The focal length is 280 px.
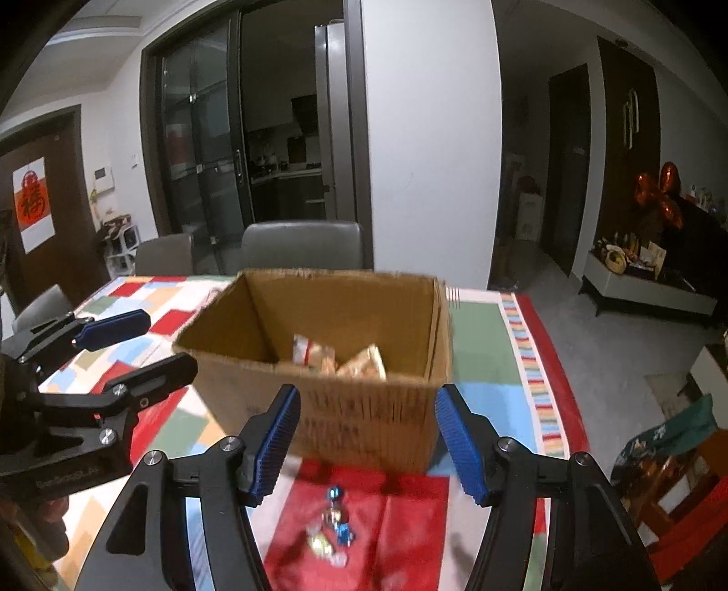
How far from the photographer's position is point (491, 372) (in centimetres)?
36.7

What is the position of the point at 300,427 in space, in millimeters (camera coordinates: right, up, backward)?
(-58, -98, -223)

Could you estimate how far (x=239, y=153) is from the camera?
1.276 m

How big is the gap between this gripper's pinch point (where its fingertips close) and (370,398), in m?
0.055

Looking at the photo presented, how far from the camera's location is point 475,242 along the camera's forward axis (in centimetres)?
125.2

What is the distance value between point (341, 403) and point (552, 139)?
3.523 meters

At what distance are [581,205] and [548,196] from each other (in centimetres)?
78.2

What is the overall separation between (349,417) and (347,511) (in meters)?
0.117

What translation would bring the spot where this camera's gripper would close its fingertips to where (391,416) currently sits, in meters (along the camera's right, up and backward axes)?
(0.015, -0.036, -0.059)

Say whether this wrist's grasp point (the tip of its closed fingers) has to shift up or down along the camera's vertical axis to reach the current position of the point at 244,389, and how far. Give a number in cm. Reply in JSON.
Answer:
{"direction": "down", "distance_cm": 2.5}

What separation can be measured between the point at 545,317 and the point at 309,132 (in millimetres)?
3407

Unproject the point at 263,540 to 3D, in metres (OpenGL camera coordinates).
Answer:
(-0.100, -0.217, -0.187)

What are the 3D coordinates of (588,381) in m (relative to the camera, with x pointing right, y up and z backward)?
(1.212, -0.374, -1.163)

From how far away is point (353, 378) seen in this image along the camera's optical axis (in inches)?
6.85

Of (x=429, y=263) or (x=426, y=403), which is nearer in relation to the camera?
(x=426, y=403)

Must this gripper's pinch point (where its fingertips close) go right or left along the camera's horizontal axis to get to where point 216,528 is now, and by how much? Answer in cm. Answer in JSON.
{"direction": "left", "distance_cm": 3.6}

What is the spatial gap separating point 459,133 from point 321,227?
824mm

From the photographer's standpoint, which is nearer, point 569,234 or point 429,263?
point 429,263

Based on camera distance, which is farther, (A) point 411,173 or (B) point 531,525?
(A) point 411,173

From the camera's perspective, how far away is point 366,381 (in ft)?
0.564

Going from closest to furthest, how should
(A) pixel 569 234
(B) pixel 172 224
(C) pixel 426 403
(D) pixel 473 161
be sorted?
(C) pixel 426 403 < (D) pixel 473 161 < (B) pixel 172 224 < (A) pixel 569 234

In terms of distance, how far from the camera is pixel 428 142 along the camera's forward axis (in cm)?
103.9

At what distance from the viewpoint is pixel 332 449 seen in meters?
0.239

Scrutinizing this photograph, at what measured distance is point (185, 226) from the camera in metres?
1.633

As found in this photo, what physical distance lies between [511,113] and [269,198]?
3.228 metres

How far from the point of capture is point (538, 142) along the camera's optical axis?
7.787 feet

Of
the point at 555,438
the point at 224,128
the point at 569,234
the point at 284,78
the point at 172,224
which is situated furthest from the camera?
the point at 284,78
